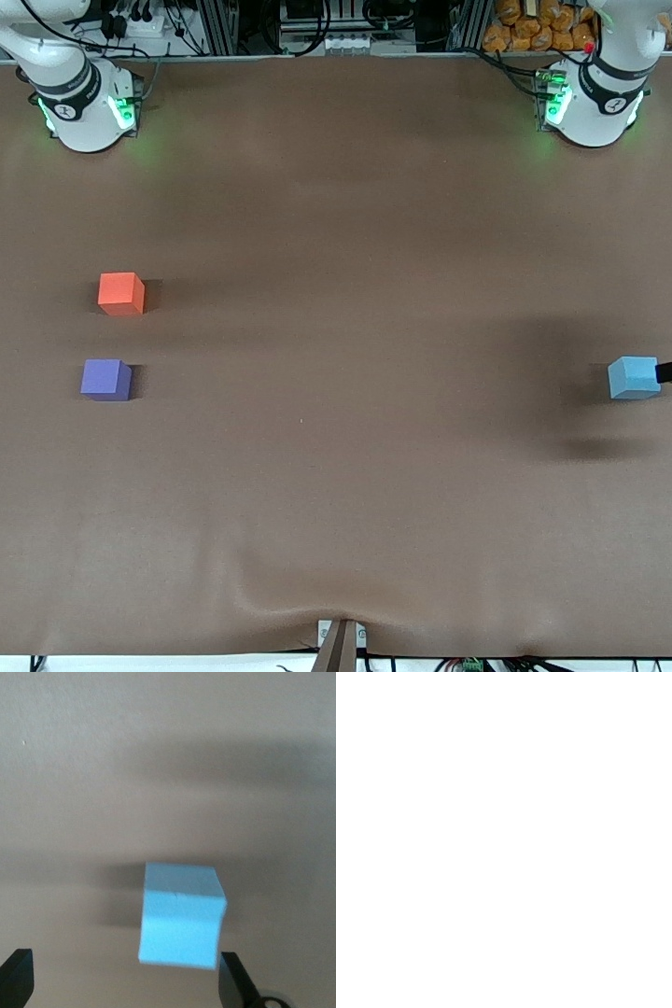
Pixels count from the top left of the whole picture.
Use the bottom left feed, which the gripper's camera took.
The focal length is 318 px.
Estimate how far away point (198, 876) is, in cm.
25.6
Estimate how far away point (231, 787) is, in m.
0.25
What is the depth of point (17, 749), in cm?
25.1
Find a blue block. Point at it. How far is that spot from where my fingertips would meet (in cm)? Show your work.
Where the fingertips would meet: pixel (126, 970), depth ≈ 16.4 cm
Blue block: pixel (180, 914), depth ≈ 22.0 cm
Ahead = object depth − fingertip depth = 22.0 − 16.4 = 5.6 cm
Right of the fingertips ≈ 3.4 cm
Down from the fingertips ≈ -1.8 cm
Distance = √(ahead² + right² + down²) = √(5.6² + 3.4² + (-1.8)²) = 6.8 cm
